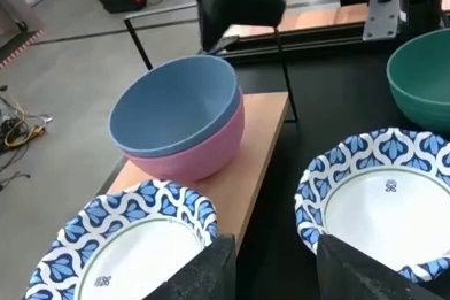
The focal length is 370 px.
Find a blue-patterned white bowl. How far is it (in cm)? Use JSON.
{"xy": [396, 192], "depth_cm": 39.6}
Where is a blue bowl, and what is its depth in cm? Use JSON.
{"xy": [177, 105], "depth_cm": 46.0}
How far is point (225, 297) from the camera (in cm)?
8.2
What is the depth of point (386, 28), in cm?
58.6
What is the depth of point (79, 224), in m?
0.381
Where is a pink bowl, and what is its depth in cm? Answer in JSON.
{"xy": [189, 164], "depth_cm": 37.0}
